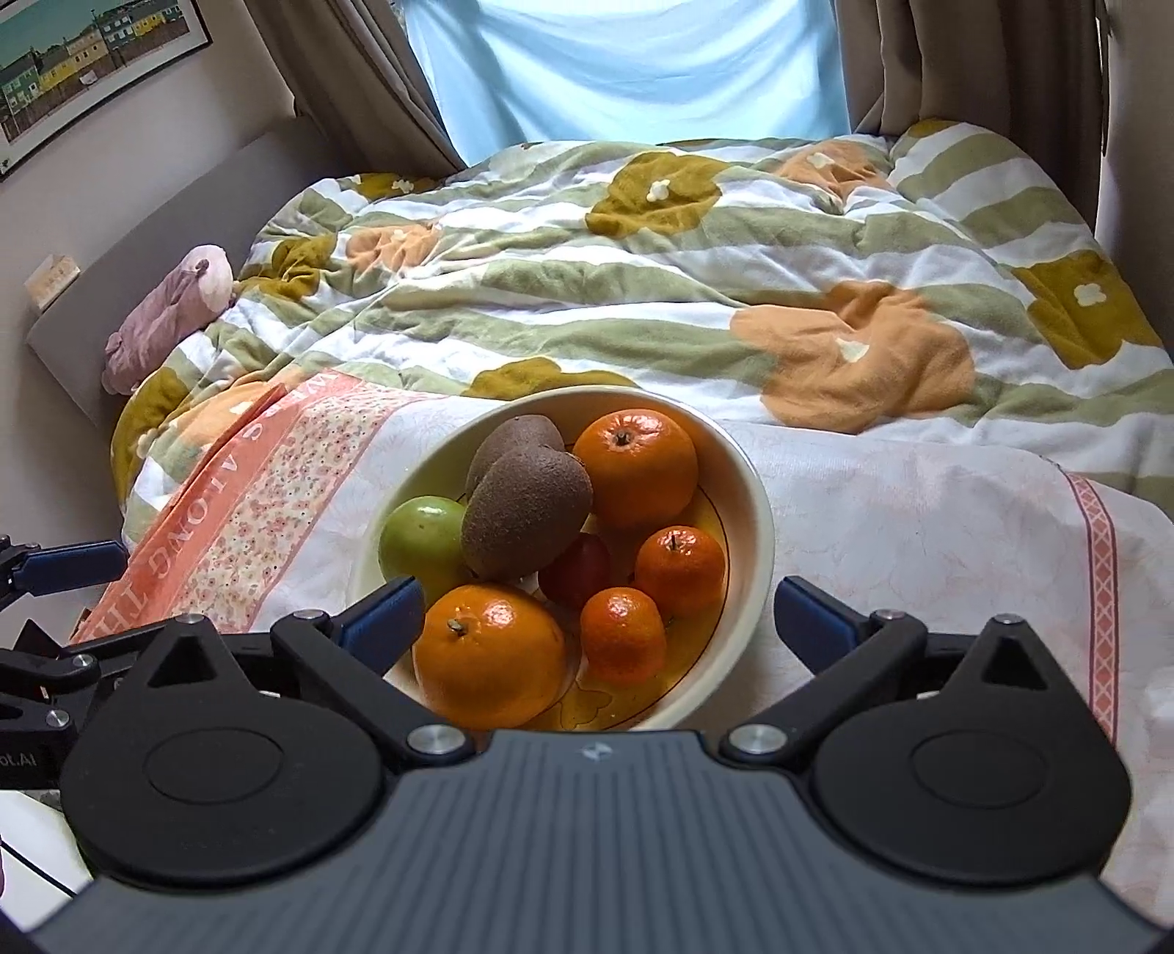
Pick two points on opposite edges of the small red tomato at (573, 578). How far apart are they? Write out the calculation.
Actual size ~ 3.3 cm
Edges: (551, 600), (606, 548)
Size in pixels = sqrt((606 - 551)**2 + (600 - 548)**2) = 76 px
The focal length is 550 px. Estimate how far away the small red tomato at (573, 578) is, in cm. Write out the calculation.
Depth = focal length * actual size / size in pixels = 550 * 3.3 / 76 = 23.9 cm
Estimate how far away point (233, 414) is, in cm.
82.3
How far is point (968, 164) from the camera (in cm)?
66.3
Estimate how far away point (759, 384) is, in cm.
55.8
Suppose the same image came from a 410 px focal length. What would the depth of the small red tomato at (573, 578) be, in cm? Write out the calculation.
Depth = focal length * actual size / size in pixels = 410 * 3.3 / 76 = 17.8 cm
